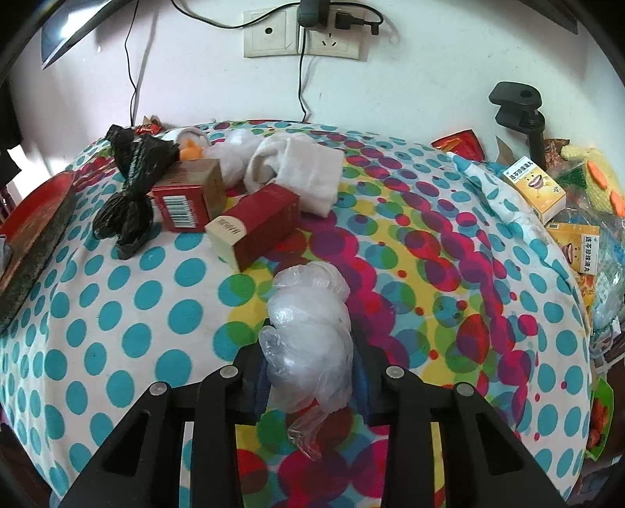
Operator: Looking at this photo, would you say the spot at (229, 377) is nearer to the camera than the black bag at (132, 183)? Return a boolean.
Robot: true
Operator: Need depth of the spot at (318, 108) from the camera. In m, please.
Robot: 0.31 meters
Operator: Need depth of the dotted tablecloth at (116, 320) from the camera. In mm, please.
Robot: 124 millimeters
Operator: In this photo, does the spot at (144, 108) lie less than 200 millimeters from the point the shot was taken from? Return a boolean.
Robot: false
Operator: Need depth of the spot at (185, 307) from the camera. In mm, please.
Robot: 136 millimeters
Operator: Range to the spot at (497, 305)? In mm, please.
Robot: 141 millimeters
